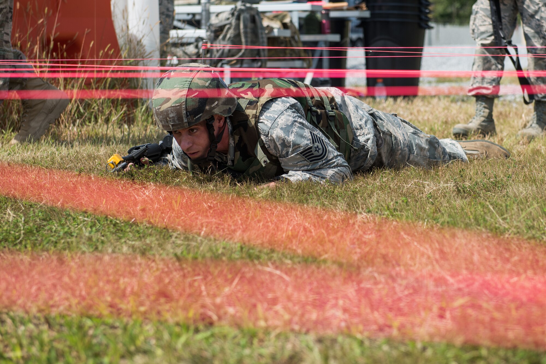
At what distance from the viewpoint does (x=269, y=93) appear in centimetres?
658

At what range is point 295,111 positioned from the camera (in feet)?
21.2

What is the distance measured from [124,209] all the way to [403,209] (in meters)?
1.53

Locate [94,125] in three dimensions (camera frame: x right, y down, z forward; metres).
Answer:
(-1.86, -0.59, 11.23)

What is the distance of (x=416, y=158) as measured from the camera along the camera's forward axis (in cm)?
807

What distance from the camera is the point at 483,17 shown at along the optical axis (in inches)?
423

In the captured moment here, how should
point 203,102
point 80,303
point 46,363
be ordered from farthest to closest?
1. point 203,102
2. point 80,303
3. point 46,363

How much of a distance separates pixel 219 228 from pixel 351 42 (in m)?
32.8

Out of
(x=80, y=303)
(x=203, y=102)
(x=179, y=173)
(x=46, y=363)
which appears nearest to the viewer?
(x=46, y=363)

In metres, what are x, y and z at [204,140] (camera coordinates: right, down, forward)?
(-0.41, -0.25, 6.39)

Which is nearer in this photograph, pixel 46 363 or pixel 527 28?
pixel 46 363

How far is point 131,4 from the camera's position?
1293 centimetres

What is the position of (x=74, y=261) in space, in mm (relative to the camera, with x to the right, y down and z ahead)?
(-823, 329, 4465)

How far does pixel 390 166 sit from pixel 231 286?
13.8 ft

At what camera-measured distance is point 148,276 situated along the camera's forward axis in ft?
13.6

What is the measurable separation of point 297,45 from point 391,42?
166cm

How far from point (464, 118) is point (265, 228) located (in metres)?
8.34

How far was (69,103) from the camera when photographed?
11.1 meters

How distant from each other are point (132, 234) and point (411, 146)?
131 inches

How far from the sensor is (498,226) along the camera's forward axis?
16.6 feet

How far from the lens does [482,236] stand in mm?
4859

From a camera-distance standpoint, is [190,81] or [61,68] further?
[61,68]

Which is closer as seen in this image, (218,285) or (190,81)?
(218,285)
